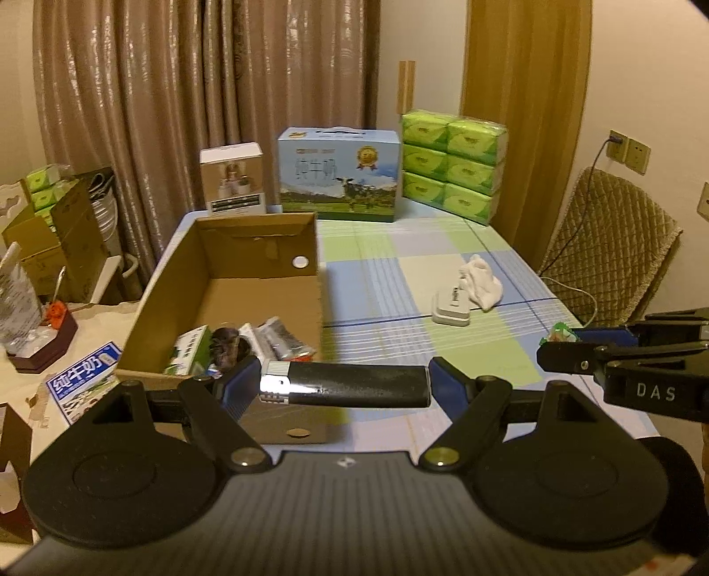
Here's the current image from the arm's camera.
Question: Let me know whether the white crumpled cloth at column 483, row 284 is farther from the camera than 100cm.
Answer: no

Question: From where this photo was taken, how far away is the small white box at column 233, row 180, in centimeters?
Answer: 65.5

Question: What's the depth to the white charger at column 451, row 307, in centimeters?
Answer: 51.5

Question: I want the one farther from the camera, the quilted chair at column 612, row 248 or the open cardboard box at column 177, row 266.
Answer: quilted chair

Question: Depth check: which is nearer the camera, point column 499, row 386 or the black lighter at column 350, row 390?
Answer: point column 499, row 386

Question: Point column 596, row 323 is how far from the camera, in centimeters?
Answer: 81.4

